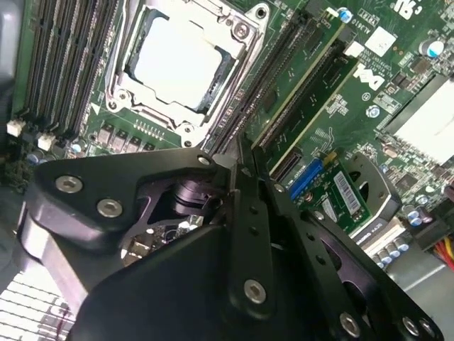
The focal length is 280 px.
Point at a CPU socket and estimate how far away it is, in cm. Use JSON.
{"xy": [185, 53], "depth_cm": 16.1}
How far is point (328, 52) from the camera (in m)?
0.160
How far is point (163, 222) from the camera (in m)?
0.106
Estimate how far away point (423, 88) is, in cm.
16.9
